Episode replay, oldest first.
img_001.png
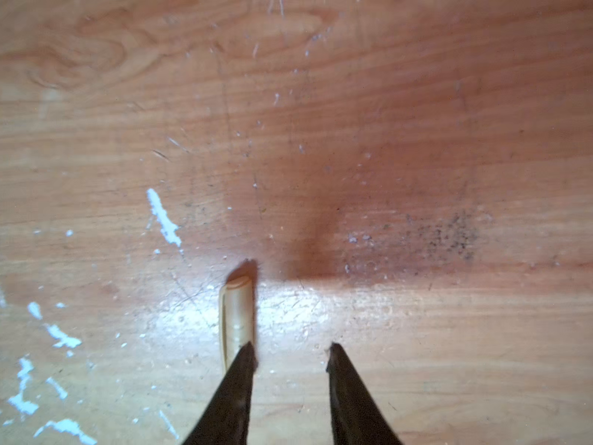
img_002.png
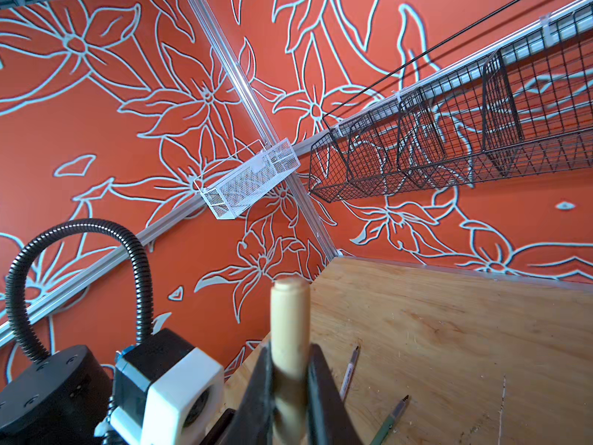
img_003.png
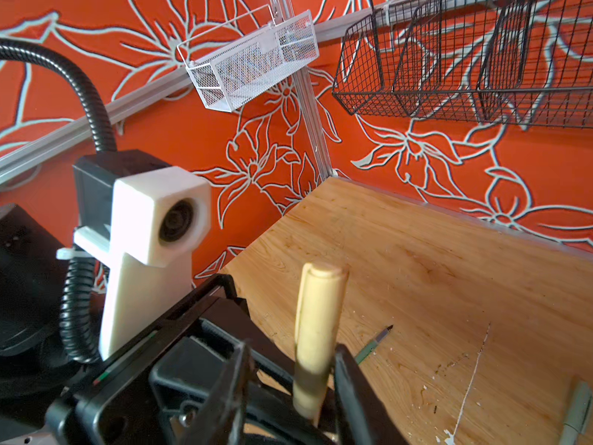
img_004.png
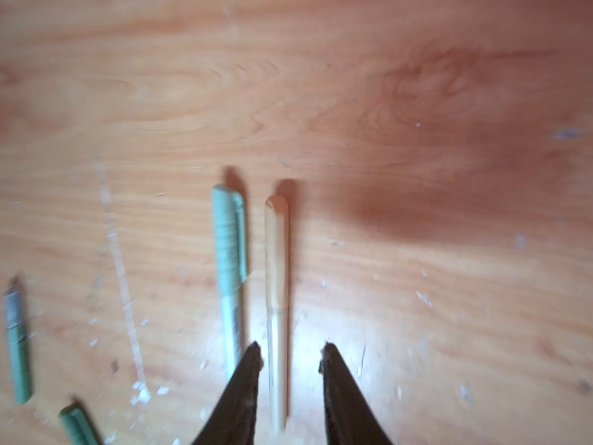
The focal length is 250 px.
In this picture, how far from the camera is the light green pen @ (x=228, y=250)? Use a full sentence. The light green pen @ (x=228, y=250) appears at a camera distance of 14.1 centimeters.
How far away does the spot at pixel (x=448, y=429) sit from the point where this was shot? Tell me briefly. The spot at pixel (x=448, y=429) sits 13.6 centimeters from the camera.
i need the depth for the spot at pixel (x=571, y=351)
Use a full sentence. The camera sees the spot at pixel (x=571, y=351) at a depth of 11.5 centimeters.
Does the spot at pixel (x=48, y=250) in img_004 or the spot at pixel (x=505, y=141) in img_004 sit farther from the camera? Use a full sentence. Given the spot at pixel (x=48, y=250) in img_004 and the spot at pixel (x=505, y=141) in img_004, the farther one from the lens is the spot at pixel (x=48, y=250) in img_004.
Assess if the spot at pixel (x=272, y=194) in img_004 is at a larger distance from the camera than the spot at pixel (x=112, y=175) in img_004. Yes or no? no
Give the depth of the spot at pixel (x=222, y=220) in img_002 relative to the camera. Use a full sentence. Measured from the camera, the spot at pixel (x=222, y=220) in img_002 is 74.0 centimeters away.
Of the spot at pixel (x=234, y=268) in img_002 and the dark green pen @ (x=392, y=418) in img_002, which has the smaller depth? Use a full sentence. Comparing the spot at pixel (x=234, y=268) in img_002 with the dark green pen @ (x=392, y=418) in img_002, the nearer to the camera is the dark green pen @ (x=392, y=418) in img_002.
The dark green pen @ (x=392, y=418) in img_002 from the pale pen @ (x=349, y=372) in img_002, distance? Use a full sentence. Taking depth into account, the dark green pen @ (x=392, y=418) in img_002 and the pale pen @ (x=349, y=372) in img_002 are 11.4 centimeters apart.
